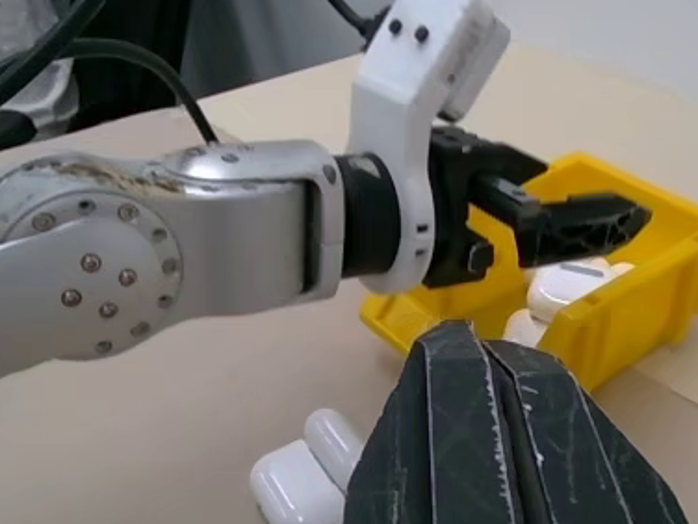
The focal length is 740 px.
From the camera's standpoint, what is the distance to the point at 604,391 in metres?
0.37

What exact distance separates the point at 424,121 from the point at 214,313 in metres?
0.10

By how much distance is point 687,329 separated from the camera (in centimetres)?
39.6

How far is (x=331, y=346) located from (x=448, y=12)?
7.94 inches

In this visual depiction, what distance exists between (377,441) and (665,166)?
0.59 m

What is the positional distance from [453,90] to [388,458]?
0.23 metres

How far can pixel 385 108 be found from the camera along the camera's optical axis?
0.28 metres

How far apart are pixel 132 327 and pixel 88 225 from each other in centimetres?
3.8

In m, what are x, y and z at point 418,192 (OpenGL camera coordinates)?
(0.027, 0.026, -0.280)

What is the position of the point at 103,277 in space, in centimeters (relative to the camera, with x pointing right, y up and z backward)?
(-7.4, -0.5, -23.0)

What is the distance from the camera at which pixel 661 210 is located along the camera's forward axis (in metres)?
0.41

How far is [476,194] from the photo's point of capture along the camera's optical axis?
304mm

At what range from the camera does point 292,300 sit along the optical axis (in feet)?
0.90

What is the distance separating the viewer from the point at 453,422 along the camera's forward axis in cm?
6.8

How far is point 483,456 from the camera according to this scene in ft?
0.21

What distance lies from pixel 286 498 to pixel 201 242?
4.93 inches

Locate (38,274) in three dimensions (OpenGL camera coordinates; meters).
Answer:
(-0.090, -0.004, -0.222)

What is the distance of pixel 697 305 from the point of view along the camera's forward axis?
399 mm
